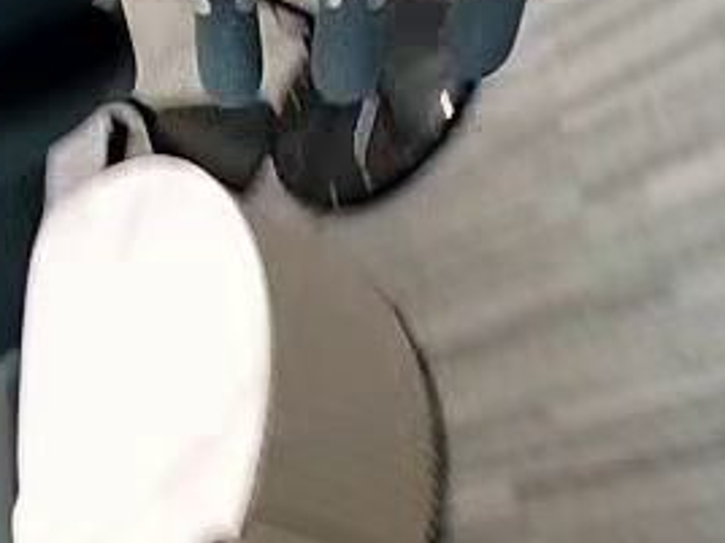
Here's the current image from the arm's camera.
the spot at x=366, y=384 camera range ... 74.1 centimeters
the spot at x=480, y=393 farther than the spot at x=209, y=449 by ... 21.1 centimeters
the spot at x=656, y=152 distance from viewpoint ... 82.1 centimeters
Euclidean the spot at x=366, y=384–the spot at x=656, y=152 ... 33.0 centimeters
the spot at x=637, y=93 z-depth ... 85.7 centimeters
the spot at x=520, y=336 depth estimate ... 81.7 centimeters
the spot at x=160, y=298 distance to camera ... 72.5 centimeters
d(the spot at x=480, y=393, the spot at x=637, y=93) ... 31.4 centimeters
